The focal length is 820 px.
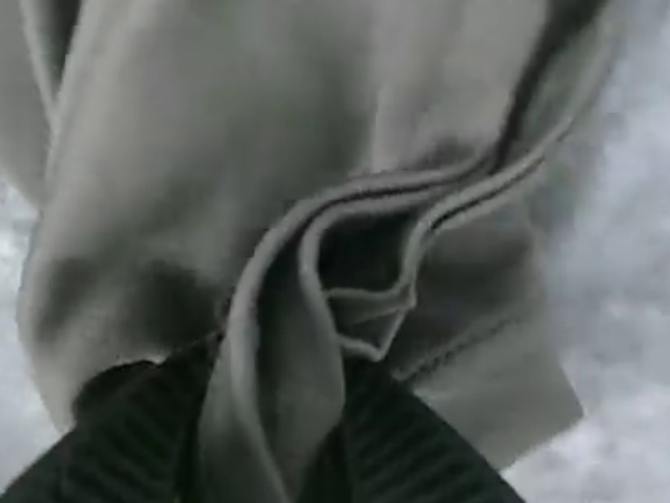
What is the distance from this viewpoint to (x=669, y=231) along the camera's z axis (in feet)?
0.468

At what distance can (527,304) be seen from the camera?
0.481 ft

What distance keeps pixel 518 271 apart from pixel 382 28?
0.049m

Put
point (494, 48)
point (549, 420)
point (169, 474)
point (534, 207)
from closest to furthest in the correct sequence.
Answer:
point (169, 474) → point (494, 48) → point (534, 207) → point (549, 420)

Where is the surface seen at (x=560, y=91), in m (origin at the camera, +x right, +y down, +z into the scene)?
(0.034, -0.024, 0.122)

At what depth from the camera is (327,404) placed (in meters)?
0.115

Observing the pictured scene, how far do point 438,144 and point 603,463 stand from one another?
9.0 centimetres

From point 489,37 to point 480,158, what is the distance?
0.018 metres

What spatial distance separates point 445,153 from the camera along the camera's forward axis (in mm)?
128

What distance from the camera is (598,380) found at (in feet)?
0.540

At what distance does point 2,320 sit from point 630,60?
147mm

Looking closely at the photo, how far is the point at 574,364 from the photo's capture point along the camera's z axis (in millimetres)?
162

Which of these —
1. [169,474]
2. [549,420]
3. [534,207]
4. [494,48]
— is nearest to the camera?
[169,474]

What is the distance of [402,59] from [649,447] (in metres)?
0.101

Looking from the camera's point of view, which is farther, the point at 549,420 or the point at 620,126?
the point at 549,420

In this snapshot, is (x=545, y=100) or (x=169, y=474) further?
(x=545, y=100)

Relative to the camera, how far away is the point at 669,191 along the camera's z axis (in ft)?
0.454

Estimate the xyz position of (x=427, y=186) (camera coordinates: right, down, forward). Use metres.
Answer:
(0.014, -0.010, 0.126)

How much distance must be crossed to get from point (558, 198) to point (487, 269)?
18 mm

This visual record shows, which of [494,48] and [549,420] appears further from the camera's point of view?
[549,420]

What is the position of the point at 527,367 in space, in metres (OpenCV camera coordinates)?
(0.036, 0.022, 0.155)

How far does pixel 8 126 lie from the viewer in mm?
152

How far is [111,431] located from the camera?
105 mm
